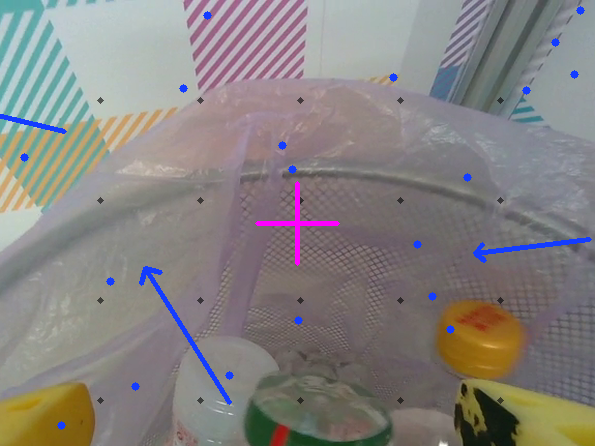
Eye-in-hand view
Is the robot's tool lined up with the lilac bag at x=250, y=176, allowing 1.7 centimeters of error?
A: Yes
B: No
B
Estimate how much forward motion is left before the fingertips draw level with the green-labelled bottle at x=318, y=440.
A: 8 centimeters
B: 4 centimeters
B
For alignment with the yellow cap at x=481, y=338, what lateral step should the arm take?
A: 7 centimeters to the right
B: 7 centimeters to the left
A
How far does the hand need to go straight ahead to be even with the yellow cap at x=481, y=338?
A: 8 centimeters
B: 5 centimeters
B
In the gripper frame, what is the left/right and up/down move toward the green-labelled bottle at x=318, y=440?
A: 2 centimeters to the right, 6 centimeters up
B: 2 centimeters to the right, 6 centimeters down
B
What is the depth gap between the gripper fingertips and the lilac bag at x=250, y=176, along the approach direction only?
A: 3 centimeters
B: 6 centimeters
B
